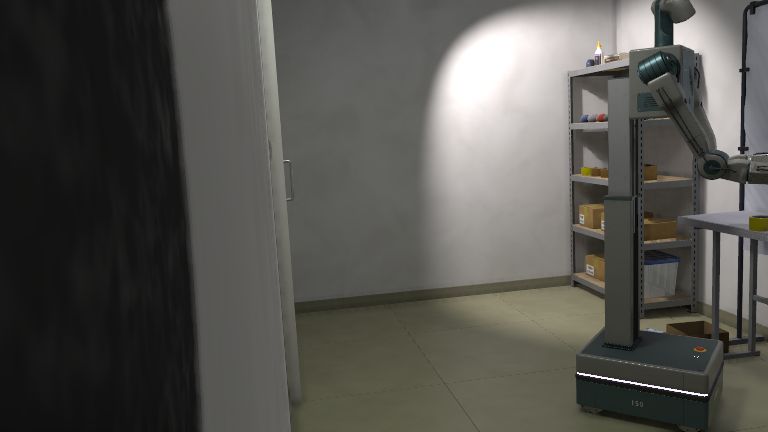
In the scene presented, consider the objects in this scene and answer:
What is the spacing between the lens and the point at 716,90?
3687 mm

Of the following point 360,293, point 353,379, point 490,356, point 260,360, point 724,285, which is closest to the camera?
point 260,360

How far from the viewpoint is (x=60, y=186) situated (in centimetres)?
31.3

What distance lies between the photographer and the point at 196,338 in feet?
2.476

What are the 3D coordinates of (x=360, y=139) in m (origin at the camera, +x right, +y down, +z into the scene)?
(-0.164, -0.534, 4.433)

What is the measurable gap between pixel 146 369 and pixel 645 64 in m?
2.273

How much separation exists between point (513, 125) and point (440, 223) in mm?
889

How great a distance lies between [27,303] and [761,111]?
3578 millimetres

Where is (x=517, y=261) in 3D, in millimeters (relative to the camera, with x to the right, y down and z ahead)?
(999, 341, 4753)

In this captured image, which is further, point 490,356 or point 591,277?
point 591,277

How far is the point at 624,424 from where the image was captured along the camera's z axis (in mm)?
2602

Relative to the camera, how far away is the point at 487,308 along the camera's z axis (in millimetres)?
4354

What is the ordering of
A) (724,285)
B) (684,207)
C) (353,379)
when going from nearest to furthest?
(353,379) → (724,285) → (684,207)

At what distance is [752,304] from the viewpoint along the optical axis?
3.200m

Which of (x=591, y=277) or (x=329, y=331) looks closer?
(x=329, y=331)

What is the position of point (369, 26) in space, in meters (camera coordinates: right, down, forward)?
(-0.099, -1.298, 4.350)

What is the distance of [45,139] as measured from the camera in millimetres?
297

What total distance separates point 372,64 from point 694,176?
2.193m

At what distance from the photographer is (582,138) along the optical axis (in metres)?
4.726

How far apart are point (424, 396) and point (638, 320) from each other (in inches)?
40.35

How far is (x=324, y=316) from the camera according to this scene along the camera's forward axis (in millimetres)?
4382

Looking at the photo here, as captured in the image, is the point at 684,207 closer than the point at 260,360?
No

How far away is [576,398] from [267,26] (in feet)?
6.851
